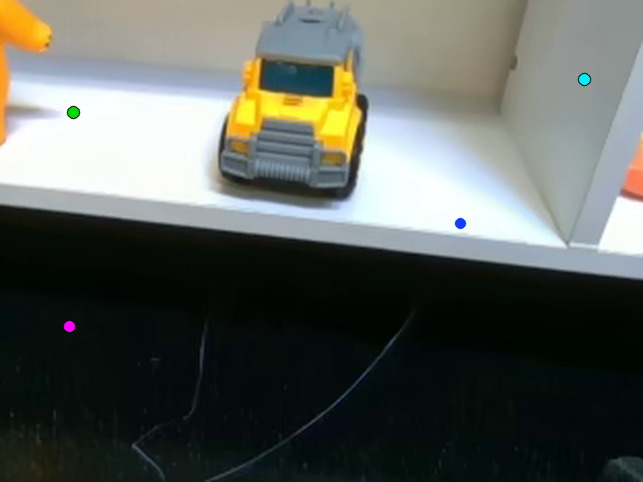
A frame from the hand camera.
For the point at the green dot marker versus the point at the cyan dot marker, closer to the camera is the point at the cyan dot marker.
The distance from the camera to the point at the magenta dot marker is 35.4cm.
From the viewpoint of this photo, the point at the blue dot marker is 31.0cm away.
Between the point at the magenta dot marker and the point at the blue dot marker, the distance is 21.3cm.
